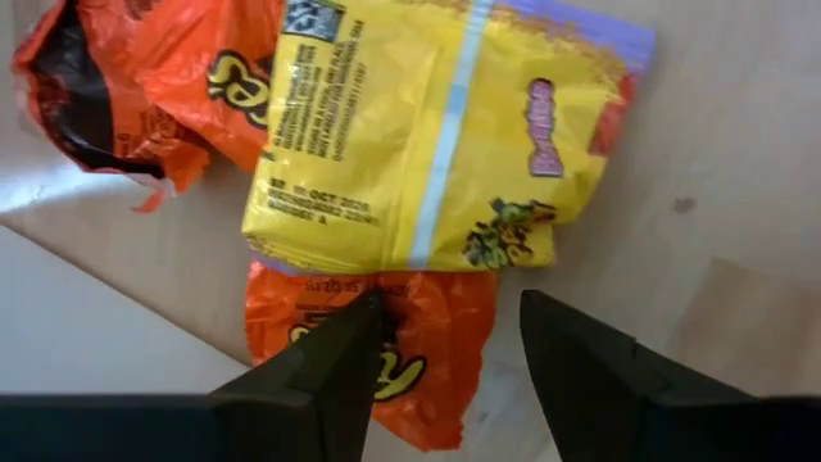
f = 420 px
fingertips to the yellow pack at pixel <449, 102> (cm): 5.4
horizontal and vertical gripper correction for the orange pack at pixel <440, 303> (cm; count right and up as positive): (-0.4, 0.9)
